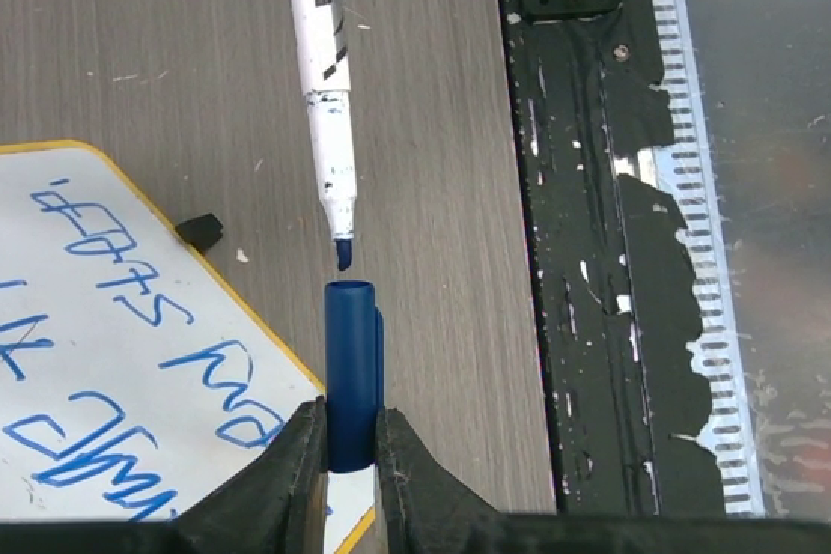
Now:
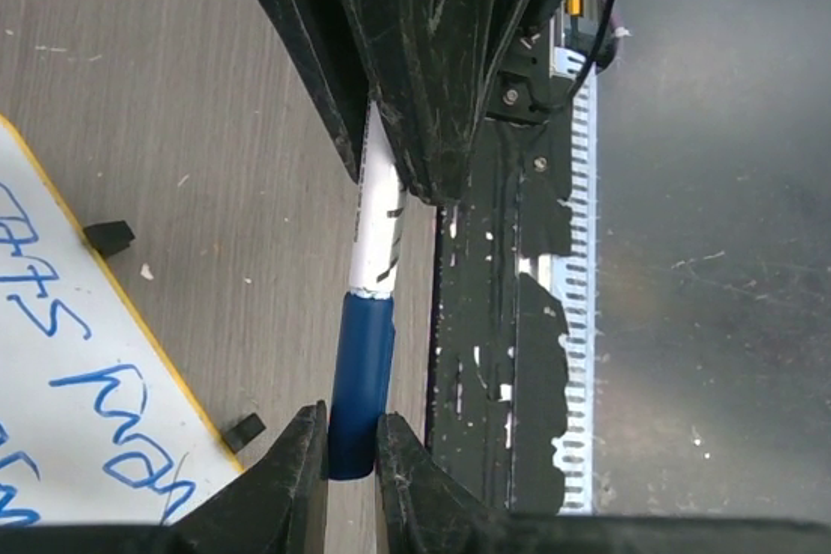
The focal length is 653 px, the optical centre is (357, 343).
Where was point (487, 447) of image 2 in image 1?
[612, 364]
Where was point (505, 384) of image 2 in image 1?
[621, 295]
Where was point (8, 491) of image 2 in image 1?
[129, 460]
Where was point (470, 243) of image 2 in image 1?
[556, 156]
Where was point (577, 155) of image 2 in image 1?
[665, 32]
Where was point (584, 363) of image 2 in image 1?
[713, 256]
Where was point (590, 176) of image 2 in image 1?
[686, 50]
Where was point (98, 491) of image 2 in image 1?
[213, 453]
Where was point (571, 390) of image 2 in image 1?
[701, 288]
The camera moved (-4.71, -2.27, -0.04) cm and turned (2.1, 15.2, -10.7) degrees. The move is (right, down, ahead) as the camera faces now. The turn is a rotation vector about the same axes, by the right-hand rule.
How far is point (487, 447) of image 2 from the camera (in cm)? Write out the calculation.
Same point in image 1: (612, 364)
Lens distortion: small
With the camera's turn undone = (612, 364) rotated by (-2.1, -15.2, 10.7) degrees = (419, 415)
Disparity in x = 419 - 487 = -68 px
Pixels from centre = 419 - 357 = 62 px
Depth = (focal length * move right - pixels from centre * move ahead) / disparity = (653 * (-4.71) - 62 * (-0.04)) / (-68) = (-3075.63 - (-2.48)) / (-68) = -3073.15 / (-68) = 45.2 cm
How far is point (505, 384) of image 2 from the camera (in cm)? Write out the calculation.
Same point in image 1: (621, 295)
Lens distortion: small
With the camera's turn undone = (621, 295) rotated by (-2.1, -15.2, 10.7) degrees = (438, 352)
Disparity in x = 438 - 505 = -67 px
Pixels from centre = 438 - 357 = 81 px
Depth = (focal length * move right - pixels from centre * move ahead) / disparity = (653 * (-4.71) - 81 * (-0.04)) / (-67) = (-3075.63 - (-3.24)) / (-67) = -3072.39 / (-67) = 45.9 cm
